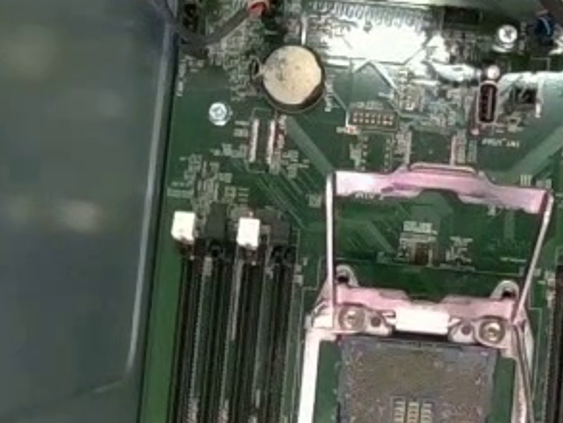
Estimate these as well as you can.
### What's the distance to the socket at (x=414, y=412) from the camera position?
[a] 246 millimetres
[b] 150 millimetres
a

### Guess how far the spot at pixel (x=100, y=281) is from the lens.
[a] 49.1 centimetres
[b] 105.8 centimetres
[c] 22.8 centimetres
c

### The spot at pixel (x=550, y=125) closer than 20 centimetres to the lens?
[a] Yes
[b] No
b

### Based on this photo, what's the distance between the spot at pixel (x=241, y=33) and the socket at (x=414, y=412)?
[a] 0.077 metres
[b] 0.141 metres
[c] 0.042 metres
b

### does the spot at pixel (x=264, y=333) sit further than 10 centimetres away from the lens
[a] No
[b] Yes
b

